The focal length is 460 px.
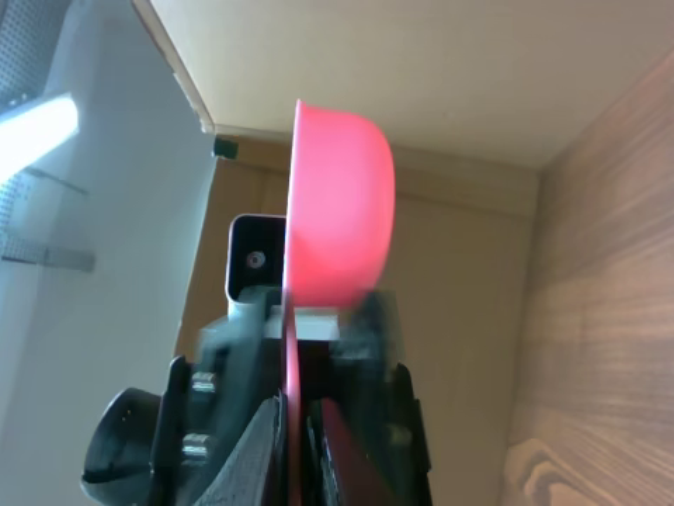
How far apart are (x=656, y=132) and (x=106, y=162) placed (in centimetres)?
229.5

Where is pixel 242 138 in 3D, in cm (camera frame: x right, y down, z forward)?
(-23.2, -27.9, 109.4)

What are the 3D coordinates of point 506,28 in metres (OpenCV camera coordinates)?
(0.228, -0.304, 0.632)

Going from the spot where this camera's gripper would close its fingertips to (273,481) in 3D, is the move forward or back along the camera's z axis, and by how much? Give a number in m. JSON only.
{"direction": "back", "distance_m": 0.033}

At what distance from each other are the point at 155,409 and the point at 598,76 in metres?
0.752

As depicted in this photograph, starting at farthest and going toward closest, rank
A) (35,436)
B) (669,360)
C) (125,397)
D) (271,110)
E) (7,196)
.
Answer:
(35,436) > (7,196) > (271,110) > (669,360) > (125,397)

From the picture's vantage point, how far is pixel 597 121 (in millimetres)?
802

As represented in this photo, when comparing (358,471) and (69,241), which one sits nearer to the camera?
(358,471)

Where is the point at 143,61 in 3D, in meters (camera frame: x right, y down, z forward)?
(-1.007, -1.000, 2.287)

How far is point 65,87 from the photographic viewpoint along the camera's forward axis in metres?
2.092

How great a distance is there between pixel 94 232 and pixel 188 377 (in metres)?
2.349

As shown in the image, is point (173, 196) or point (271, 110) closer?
point (271, 110)

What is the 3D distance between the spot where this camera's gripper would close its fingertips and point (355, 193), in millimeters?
67

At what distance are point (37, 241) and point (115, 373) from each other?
0.757 metres

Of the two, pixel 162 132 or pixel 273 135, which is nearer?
pixel 273 135

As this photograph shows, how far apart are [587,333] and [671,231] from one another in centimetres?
20.5

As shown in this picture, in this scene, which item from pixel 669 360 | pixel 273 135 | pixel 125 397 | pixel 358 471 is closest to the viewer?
pixel 358 471

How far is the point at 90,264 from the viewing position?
2.189m

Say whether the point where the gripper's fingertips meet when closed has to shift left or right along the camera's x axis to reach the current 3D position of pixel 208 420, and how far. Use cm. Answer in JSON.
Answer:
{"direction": "left", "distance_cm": 3.9}

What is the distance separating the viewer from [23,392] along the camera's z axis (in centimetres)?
213.7

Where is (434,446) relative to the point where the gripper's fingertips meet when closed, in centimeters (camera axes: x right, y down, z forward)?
(20.7, 36.3, 85.9)

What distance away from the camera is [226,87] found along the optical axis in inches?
35.62

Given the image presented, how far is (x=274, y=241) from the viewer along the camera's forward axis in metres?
0.209

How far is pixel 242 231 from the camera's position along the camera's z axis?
0.208 m

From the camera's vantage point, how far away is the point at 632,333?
59.5 centimetres

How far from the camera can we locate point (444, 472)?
945 millimetres

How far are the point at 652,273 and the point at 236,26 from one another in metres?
0.678
